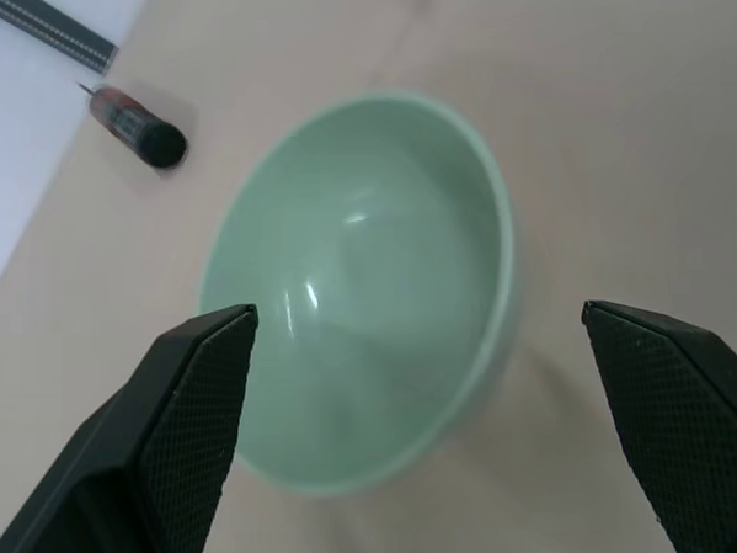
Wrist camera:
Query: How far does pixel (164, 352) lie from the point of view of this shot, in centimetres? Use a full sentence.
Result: Seen from the camera, pixel (164, 352) lies at a depth of 7.3 centimetres.
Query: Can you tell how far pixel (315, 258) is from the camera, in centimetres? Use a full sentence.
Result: Relative to the camera, pixel (315, 258) sits at a depth of 21.8 centimetres.
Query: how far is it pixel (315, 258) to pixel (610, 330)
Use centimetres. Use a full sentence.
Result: distance from pixel (315, 258) to pixel (610, 330) is roughly 14.6 centimetres
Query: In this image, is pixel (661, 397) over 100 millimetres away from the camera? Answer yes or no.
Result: No.
